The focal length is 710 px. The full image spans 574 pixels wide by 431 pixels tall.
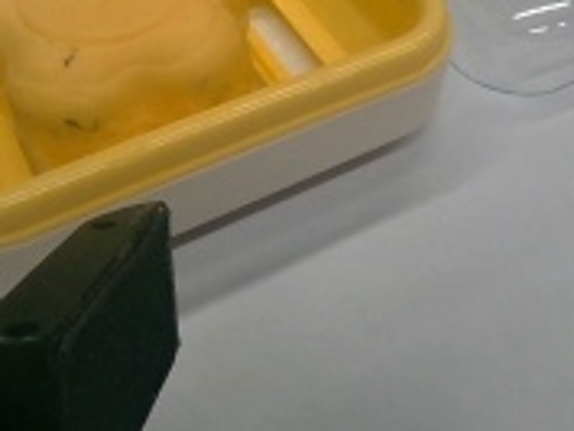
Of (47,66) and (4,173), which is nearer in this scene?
(47,66)

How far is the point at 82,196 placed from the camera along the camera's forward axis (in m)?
0.139

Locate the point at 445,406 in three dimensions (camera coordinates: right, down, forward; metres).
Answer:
(0.033, 0.040, 0.145)

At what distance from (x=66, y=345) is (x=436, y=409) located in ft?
0.320

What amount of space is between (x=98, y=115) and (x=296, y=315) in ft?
0.197

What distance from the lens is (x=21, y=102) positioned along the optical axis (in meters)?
0.143

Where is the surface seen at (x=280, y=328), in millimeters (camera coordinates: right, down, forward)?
(-1, 25, 157)

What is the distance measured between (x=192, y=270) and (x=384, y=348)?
0.048 metres

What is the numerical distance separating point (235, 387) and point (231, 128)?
0.177 feet

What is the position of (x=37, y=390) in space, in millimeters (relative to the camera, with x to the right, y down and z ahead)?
(-22, 16, 66)

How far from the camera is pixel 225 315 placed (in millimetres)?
159

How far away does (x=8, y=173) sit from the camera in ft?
0.567

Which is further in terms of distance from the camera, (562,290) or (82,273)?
(562,290)

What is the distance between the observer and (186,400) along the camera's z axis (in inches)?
5.83

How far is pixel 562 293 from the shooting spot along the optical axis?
0.523ft

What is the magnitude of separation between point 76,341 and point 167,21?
94 mm

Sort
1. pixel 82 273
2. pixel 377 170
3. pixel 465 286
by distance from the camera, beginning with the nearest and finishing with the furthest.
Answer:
pixel 82 273 → pixel 465 286 → pixel 377 170

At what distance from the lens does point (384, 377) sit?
0.149 meters

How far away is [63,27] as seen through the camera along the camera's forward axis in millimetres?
146

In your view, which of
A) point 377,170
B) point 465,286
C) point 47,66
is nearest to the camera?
point 47,66

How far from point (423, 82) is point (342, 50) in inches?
1.56

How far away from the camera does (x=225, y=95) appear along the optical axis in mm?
152
